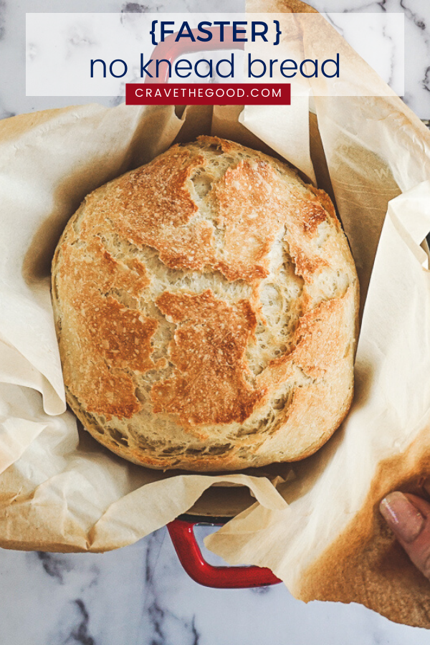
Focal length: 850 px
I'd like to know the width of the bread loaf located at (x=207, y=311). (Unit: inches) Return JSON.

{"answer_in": 7.2}

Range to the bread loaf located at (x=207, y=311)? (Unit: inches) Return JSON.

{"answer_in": 19.9}

